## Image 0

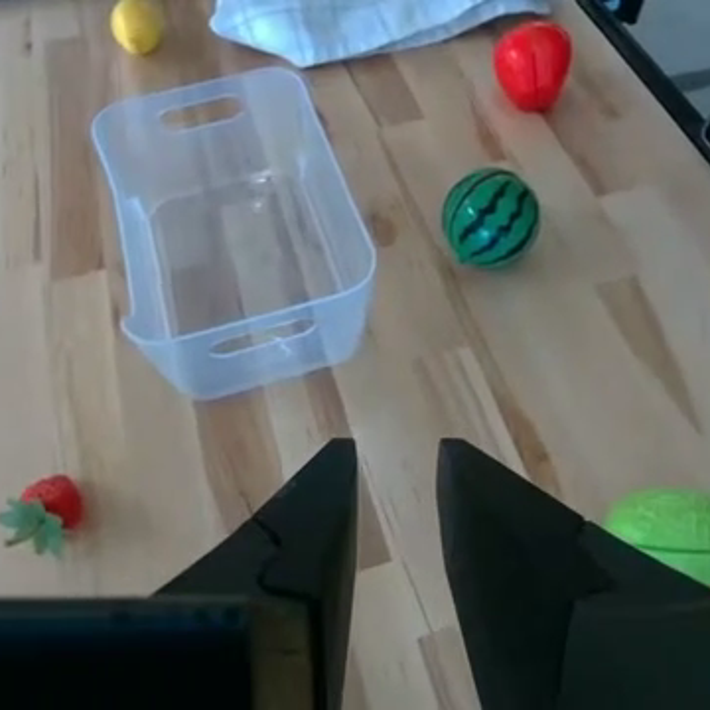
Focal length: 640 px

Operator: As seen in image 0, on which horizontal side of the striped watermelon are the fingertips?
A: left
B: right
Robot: A
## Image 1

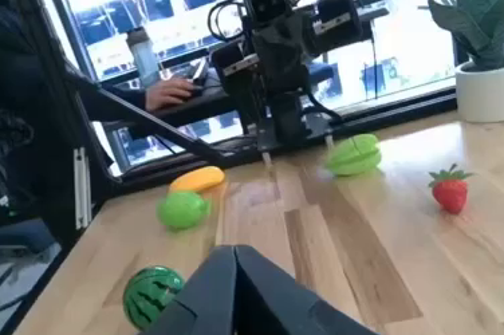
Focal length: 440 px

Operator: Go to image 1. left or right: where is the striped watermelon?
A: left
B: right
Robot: A
